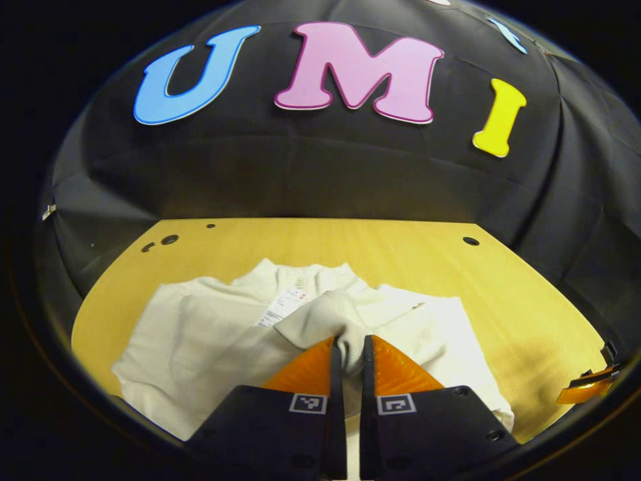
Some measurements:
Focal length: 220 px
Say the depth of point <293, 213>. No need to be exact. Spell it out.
fifty-six centimetres
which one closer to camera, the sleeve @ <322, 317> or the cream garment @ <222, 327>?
the sleeve
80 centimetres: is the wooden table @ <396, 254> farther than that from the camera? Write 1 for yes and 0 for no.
0
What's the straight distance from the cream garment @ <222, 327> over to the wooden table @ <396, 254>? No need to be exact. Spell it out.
thirty-six centimetres
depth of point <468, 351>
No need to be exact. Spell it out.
twenty centimetres
